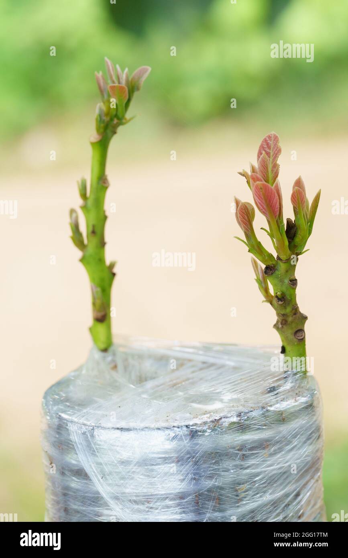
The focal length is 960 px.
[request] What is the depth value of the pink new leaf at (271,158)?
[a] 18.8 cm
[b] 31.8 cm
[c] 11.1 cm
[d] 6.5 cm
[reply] b
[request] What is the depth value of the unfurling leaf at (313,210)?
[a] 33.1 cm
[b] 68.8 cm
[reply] a
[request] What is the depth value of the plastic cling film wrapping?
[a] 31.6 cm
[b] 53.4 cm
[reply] a
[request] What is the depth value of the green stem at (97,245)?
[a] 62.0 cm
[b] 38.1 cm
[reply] b
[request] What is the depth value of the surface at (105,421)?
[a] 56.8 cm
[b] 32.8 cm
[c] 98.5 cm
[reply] b
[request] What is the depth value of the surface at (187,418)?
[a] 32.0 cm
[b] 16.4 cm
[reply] a
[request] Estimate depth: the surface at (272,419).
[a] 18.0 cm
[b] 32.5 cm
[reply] b
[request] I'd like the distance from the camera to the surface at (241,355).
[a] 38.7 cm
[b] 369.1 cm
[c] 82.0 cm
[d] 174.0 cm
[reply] a
